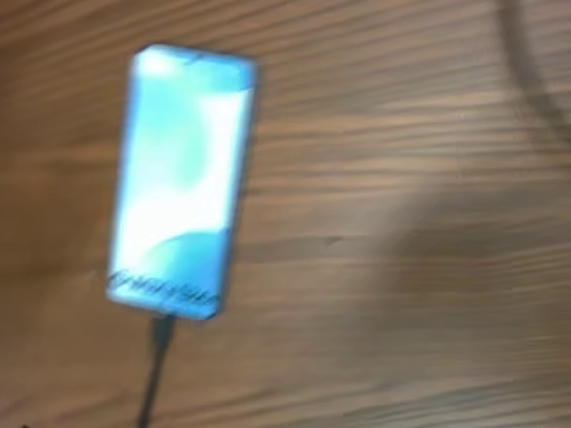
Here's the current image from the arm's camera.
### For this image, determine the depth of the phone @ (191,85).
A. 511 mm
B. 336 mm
B. 336 mm

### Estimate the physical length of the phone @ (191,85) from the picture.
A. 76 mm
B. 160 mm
B. 160 mm

